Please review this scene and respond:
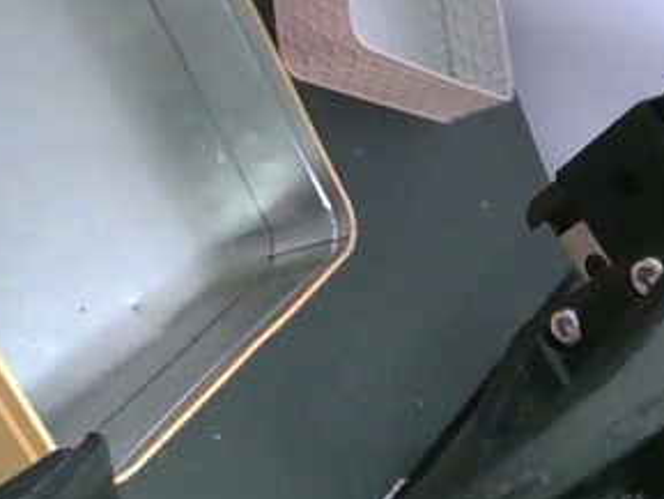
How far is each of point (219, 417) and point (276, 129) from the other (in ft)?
0.427

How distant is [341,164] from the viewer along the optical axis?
0.509m

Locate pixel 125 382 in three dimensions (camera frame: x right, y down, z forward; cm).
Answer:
(-8.0, 5.2, 36.6)

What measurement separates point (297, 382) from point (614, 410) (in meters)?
0.340

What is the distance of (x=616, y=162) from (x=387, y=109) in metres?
0.385

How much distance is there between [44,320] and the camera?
34.5 cm

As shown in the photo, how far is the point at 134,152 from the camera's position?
0.392 metres

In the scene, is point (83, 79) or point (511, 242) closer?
point (83, 79)

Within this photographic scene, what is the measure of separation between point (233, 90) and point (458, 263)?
22.7 cm

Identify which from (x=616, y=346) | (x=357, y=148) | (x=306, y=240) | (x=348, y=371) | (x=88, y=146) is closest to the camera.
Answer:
(x=616, y=346)

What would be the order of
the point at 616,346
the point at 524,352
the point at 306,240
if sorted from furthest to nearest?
the point at 306,240
the point at 524,352
the point at 616,346

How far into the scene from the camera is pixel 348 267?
494 millimetres

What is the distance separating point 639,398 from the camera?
0.376 feet

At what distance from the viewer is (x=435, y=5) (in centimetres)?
62.5

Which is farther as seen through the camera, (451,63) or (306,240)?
(451,63)

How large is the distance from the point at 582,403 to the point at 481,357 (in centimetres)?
47.6

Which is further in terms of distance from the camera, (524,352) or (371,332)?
(371,332)

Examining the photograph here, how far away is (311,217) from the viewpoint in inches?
16.68

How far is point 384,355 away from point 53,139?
0.223 meters

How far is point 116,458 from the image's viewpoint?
0.311 metres

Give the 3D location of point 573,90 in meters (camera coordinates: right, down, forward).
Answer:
(0.199, -0.131, 0.724)

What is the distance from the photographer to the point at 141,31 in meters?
0.407

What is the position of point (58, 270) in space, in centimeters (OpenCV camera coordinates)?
(-10.4, 0.7, 35.4)
